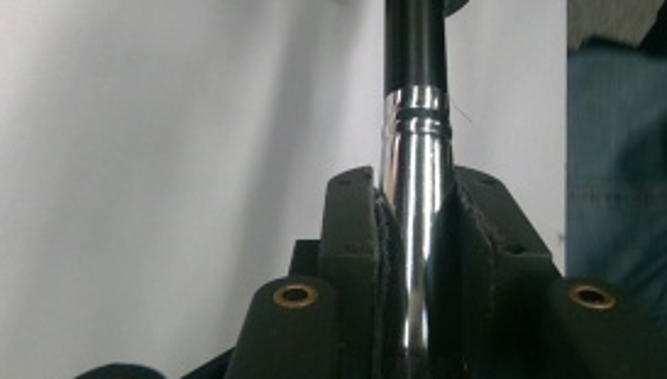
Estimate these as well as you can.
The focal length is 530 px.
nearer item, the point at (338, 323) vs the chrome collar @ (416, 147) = the point at (338, 323)
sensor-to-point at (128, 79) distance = 6.8 inches
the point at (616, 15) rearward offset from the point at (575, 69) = 26.5 inches
